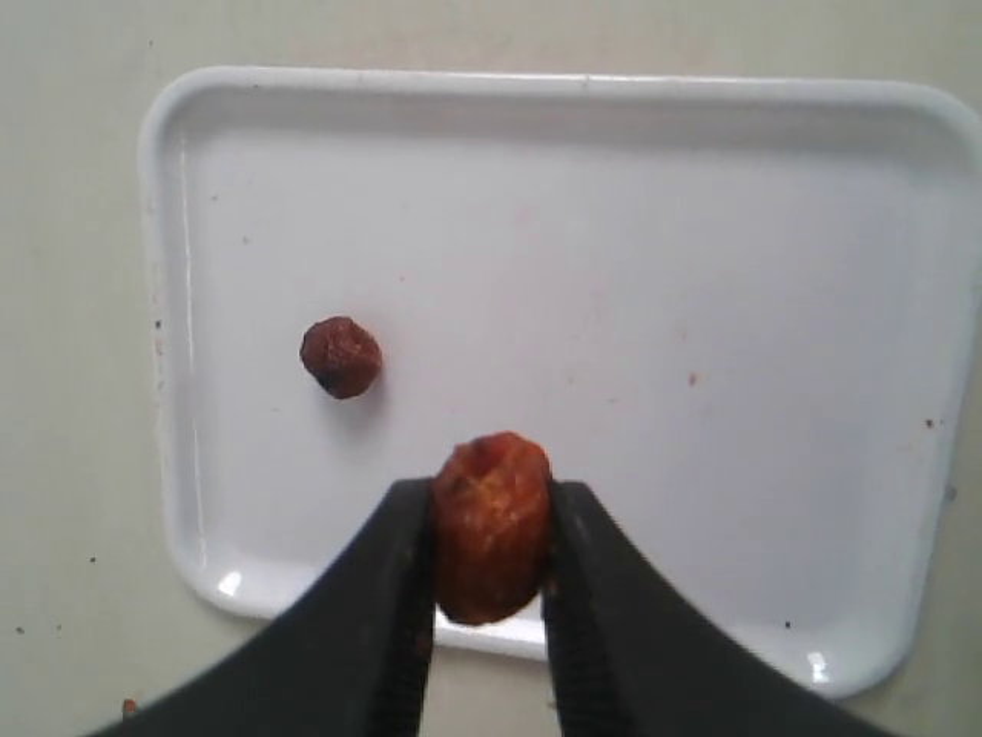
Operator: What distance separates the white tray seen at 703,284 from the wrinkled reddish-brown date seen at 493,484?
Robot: 146 mm
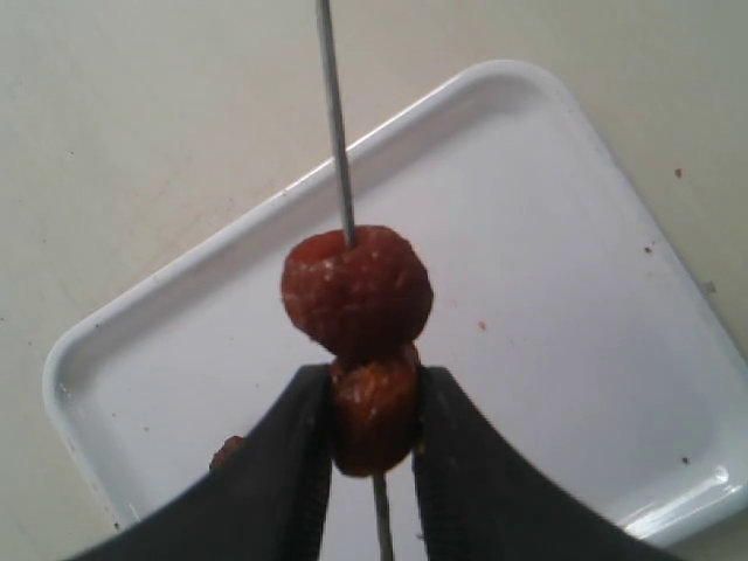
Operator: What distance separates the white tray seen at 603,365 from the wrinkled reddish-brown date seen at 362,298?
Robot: 160 mm
